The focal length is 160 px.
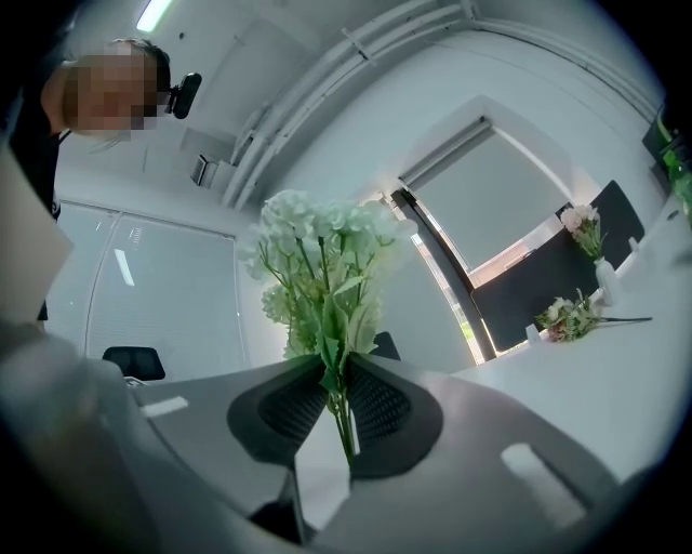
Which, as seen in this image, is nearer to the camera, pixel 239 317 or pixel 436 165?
pixel 436 165

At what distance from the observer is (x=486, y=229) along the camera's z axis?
1.960ft

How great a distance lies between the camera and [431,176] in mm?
776

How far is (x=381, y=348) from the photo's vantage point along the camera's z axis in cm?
65.1

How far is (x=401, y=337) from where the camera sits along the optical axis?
0.767m

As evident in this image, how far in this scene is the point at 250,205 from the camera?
183.1cm

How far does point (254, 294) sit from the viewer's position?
4.428ft

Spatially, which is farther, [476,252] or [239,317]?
[239,317]

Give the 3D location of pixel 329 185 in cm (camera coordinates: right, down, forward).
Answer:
(-10.5, -60.7, 104.0)

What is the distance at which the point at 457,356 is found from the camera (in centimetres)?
59.2

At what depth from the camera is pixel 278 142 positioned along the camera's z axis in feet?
3.873

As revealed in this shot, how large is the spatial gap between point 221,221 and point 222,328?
3.658ft

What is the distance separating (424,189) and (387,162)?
25.2 cm

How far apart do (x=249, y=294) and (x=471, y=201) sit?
1.693 m

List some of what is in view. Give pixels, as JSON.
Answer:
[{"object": "blooms", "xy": [322, 253]}, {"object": "stems", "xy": [338, 406]}]

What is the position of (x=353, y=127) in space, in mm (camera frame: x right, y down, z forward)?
(63, -1092, 975)

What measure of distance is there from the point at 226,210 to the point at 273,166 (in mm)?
724

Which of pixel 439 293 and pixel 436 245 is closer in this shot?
pixel 439 293
